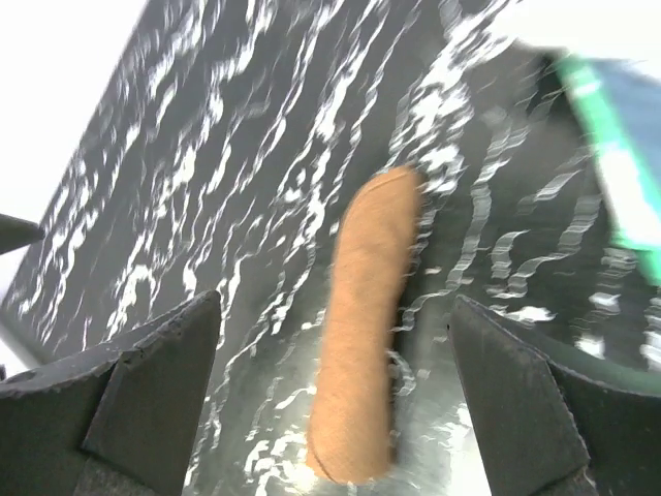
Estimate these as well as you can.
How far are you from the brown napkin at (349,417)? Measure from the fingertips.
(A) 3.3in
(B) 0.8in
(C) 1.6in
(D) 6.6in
(D)
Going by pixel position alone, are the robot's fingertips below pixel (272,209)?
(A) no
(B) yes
(B)
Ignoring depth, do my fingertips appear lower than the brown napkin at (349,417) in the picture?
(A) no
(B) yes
(A)
